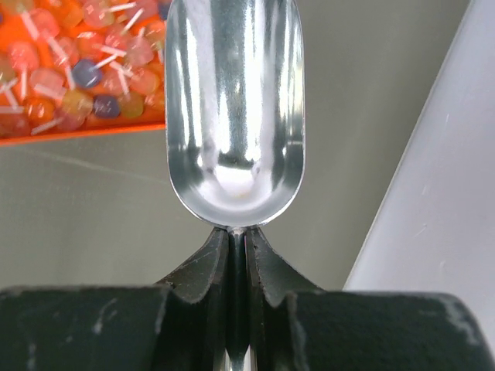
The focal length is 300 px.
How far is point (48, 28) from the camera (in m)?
0.240
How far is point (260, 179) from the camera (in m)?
0.124
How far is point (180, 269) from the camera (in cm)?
8.8
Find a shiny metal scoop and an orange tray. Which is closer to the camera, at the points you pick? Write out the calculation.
Shiny metal scoop: at (234, 65), depth ≈ 11.9 cm
Orange tray: at (19, 34), depth ≈ 23.7 cm
Compare the depths: 11.9 < 23.7
Closer to the camera: shiny metal scoop
